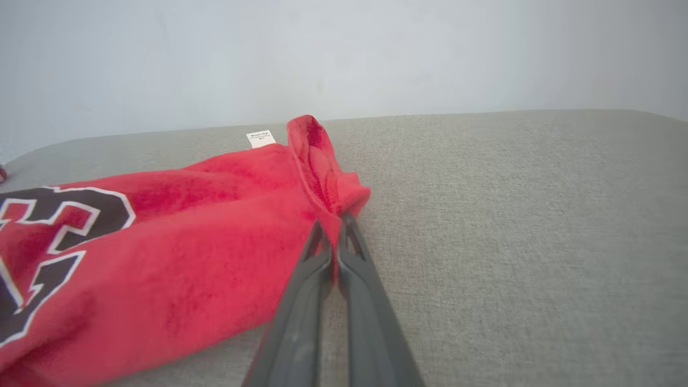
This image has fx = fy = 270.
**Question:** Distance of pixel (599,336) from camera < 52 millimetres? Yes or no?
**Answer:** No.

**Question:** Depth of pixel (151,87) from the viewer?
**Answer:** Approximately 527 millimetres.

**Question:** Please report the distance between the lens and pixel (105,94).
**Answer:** Approximately 549 millimetres.

